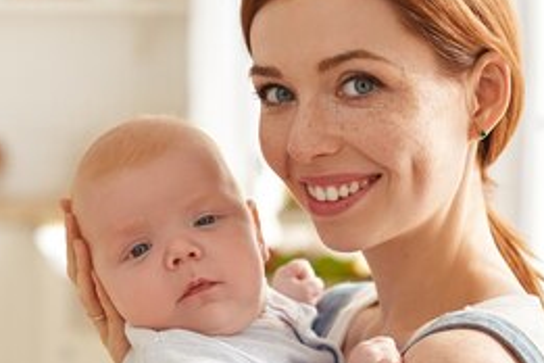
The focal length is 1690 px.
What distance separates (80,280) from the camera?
1545 millimetres

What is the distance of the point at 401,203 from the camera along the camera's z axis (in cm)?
137

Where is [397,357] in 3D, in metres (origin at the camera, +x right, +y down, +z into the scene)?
(0.09, 0.13, 1.28)

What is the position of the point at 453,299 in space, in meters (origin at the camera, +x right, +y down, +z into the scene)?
(0.16, 0.10, 1.46)

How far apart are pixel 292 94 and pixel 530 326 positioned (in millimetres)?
271

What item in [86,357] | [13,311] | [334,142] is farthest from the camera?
[13,311]

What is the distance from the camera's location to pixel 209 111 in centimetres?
507

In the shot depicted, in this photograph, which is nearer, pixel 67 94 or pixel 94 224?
pixel 94 224

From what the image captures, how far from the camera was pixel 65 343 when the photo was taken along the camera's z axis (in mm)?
4663

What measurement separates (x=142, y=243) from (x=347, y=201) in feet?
0.75

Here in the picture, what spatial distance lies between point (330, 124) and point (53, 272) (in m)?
3.57

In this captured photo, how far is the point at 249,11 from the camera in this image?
56.5 inches

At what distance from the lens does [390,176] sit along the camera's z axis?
1361 millimetres

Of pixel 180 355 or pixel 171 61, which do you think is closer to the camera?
pixel 180 355

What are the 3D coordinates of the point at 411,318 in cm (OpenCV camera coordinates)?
(12, 12, 149)

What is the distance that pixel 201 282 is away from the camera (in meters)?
1.49

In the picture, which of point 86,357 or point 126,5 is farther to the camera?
point 126,5

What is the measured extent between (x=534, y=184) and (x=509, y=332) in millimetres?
1016

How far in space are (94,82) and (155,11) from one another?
37 cm

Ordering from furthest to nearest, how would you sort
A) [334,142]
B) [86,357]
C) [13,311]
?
[13,311]
[86,357]
[334,142]

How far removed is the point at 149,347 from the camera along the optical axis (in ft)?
4.73

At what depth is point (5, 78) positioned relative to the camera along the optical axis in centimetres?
615

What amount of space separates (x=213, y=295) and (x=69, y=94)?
15.6 feet
